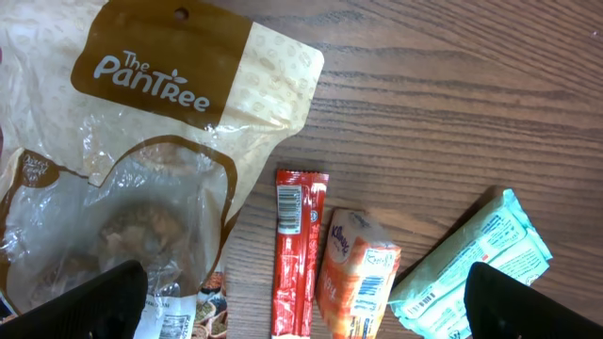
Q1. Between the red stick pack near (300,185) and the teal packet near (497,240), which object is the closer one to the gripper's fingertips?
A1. red stick pack

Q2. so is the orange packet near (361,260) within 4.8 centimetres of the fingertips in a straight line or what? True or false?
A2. False.

